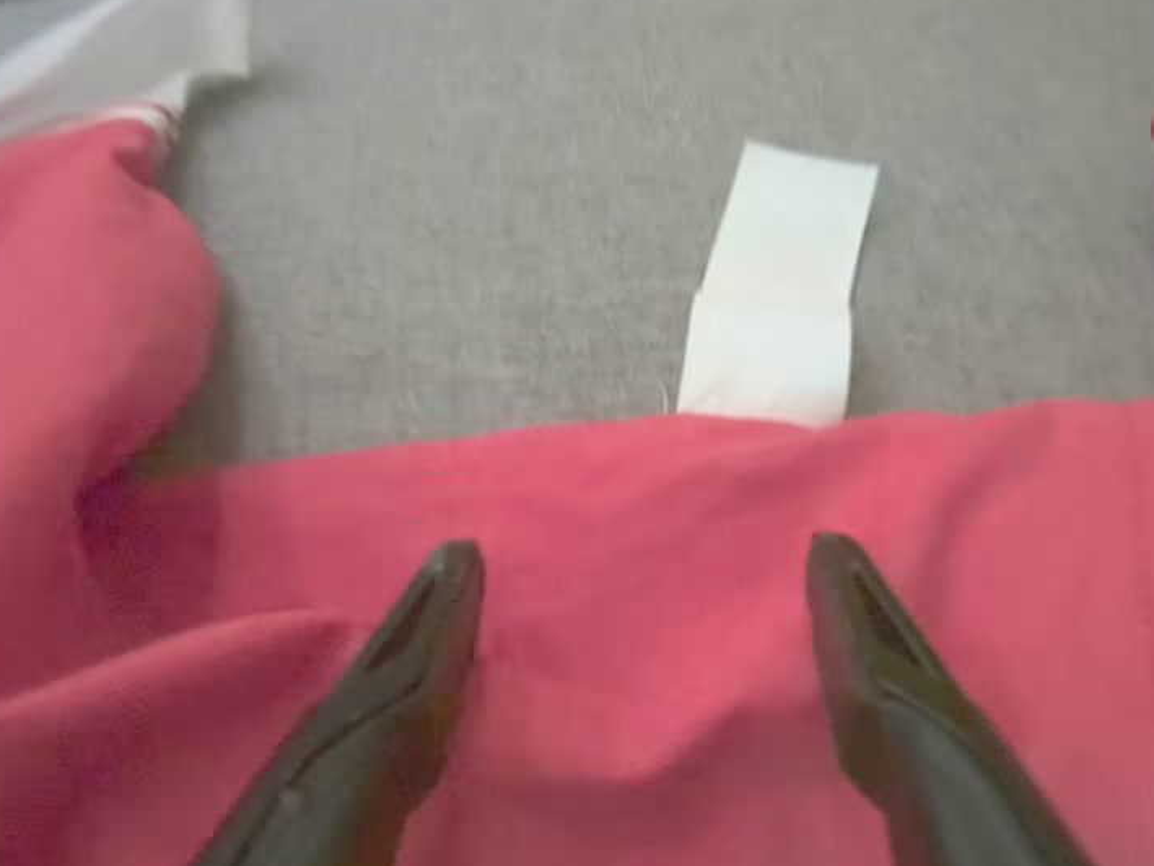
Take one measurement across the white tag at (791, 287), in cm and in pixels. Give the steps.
Real size ≈ 2.6 cm
Endpoints: (704, 275), (849, 295)
Apparent size = √((849 − 704)² + (295 − 275)²) = 146 px
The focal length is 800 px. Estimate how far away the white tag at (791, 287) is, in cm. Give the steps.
Distance = focal length × real size / apparent size = 800 × 2.6 / 146 = 14.2 cm
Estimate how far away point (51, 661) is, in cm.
9.9
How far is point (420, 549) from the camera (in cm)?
11.5
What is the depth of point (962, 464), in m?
0.11
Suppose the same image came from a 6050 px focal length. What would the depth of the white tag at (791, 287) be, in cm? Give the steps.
Distance = focal length × real size / apparent size = 6050 × 2.6 / 146 = 107.7 cm
